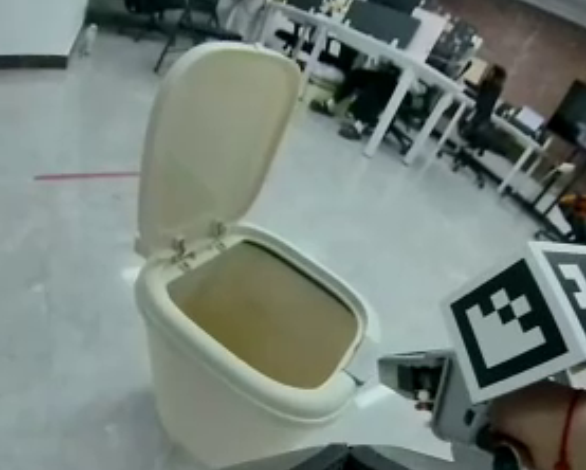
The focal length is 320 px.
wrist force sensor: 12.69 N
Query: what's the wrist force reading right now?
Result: The wrist force sensor reads 12.69 N.
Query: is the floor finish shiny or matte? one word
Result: Shiny
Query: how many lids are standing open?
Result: Just one
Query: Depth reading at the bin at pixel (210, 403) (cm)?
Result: 32
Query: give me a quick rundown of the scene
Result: A cream flip-top container stands open on a shiny light floor, with a gripper device and a black-and-white marker to its right. Behind it are white desks with monitors and office chairs, and someone's legs are visible under a desk.
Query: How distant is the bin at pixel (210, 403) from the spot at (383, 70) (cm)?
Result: 286
